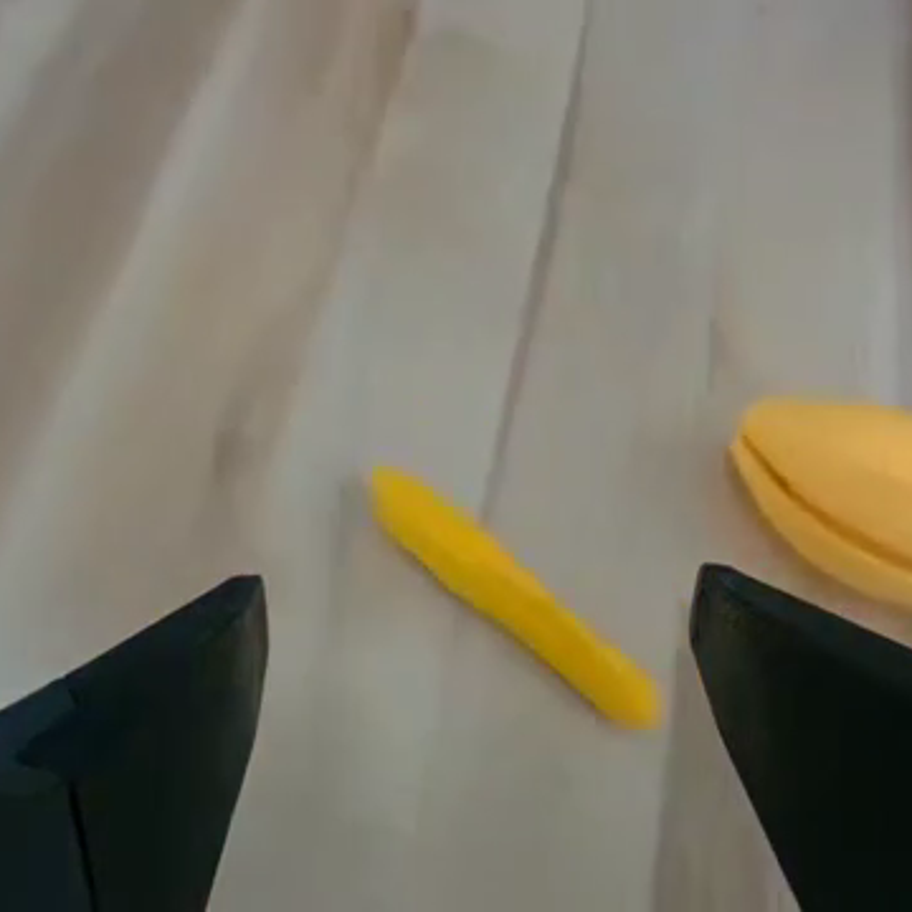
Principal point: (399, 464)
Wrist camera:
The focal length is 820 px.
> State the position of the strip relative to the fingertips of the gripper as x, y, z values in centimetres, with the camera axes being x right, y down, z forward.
1.0, 0.6, 4.3
